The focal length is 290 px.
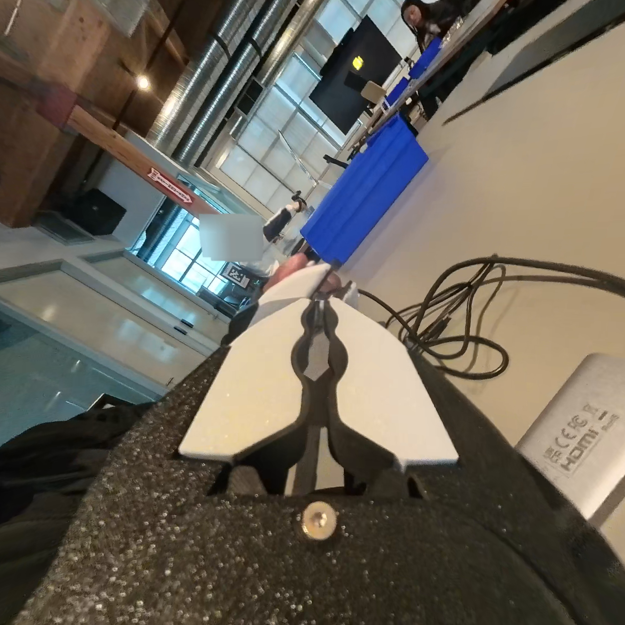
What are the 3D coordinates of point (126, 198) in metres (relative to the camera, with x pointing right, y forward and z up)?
(-2.575, 4.087, 1.587)

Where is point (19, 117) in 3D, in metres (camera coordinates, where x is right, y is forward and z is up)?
(-2.507, 2.560, 1.667)

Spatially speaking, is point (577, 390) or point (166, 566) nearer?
point (166, 566)

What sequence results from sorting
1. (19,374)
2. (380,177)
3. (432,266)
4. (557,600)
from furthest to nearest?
1. (19,374)
2. (380,177)
3. (432,266)
4. (557,600)

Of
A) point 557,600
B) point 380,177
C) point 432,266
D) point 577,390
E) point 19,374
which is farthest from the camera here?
point 19,374

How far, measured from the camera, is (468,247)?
0.914 ft

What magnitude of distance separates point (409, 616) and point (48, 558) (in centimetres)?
31.4

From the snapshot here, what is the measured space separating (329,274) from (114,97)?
15.800ft

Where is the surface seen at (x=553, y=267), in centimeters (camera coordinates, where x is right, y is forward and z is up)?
(15.6, 18.2, 2.9)

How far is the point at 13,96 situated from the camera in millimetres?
2506

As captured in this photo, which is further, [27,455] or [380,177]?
[380,177]

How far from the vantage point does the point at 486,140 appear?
0.40 m

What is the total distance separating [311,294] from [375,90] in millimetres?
3992

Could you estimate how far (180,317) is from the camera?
375.7 centimetres

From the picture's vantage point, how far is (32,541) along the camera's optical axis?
22.4cm

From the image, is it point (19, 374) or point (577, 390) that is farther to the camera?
point (19, 374)

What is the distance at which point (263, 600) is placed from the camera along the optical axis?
0.04 metres

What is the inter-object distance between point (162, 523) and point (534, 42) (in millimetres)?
754

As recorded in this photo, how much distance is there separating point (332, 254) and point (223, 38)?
4.96 m

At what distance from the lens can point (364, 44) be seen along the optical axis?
484.4 centimetres

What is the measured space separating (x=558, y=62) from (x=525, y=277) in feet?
1.19

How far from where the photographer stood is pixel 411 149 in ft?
1.81

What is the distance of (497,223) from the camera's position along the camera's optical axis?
0.871ft
